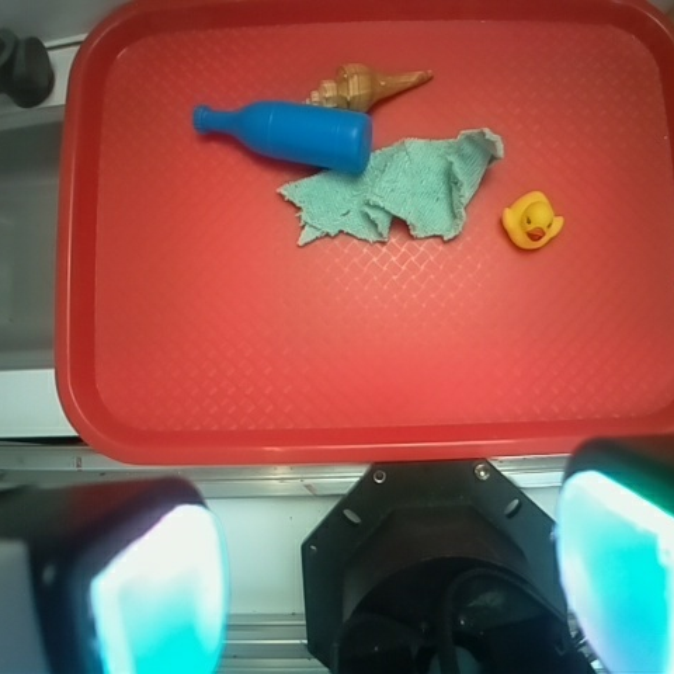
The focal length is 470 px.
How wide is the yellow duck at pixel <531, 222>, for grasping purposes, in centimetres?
roughly 3.1 centimetres
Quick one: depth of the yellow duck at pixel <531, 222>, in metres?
That's 0.276 metres.
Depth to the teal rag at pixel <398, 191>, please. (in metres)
Roughly 0.278 metres.
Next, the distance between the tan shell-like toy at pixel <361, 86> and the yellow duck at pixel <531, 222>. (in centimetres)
The distance is about 12.9 centimetres.
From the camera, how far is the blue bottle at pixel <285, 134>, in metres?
It's about 0.263 metres away.
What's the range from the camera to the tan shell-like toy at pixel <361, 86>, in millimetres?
It's 269 millimetres away.
